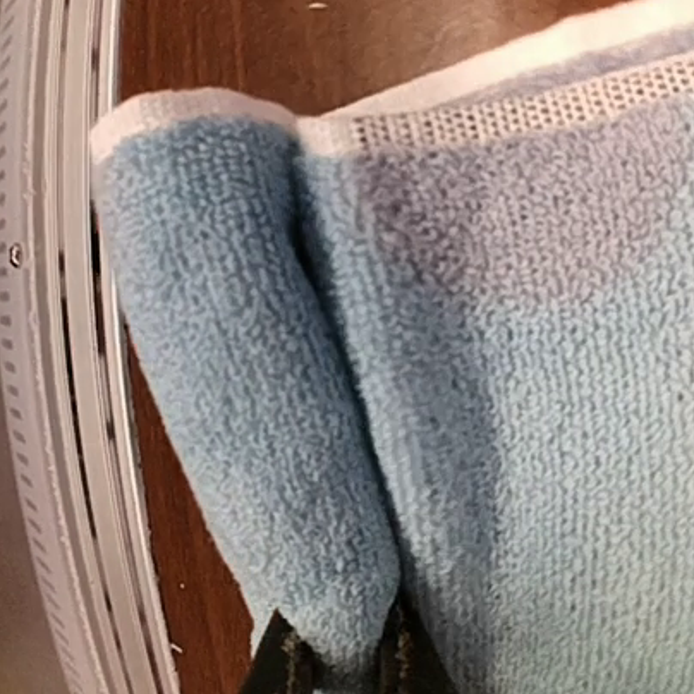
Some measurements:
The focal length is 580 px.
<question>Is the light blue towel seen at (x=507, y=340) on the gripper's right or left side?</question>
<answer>right</answer>
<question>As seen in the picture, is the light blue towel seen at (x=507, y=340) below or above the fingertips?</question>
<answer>above</answer>
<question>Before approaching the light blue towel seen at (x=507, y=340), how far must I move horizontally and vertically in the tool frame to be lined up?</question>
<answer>right by 0.8 in, then up by 2.1 in</answer>
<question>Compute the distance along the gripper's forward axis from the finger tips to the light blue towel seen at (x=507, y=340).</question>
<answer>0.3 in</answer>
